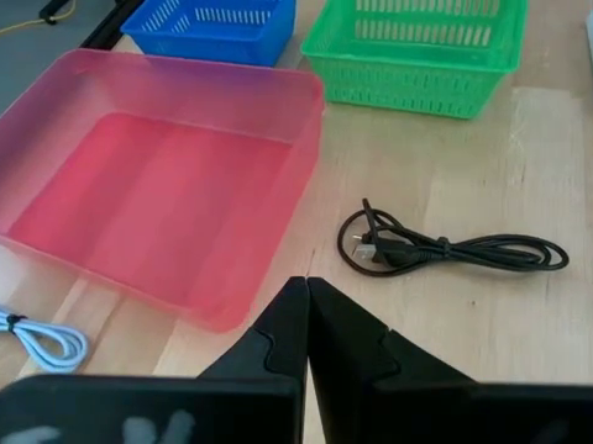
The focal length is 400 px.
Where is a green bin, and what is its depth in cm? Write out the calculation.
Location: (439, 75)
Opposite edges: (310, 59), (519, 59)
Apparent span = 519 - 310 = 209 px
Physical span ≈ 14.4 cm
Distance from the camera = focal length * physical span / apparent span = 400 * 14.4 / 209 = 27.6 cm
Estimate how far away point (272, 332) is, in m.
0.072
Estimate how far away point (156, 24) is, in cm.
41.5
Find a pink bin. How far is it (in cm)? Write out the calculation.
Location: (134, 174)
Opposite edges: (83, 269), (170, 58)
Apparent span = sqrt((170 - 83)^2 + (269 - 58)^2) = 228 px
Physical span ≈ 19.1 cm
Distance from the camera = focal length * physical span / apparent span = 400 * 19.1 / 228 = 33.5 cm
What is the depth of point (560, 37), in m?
0.349
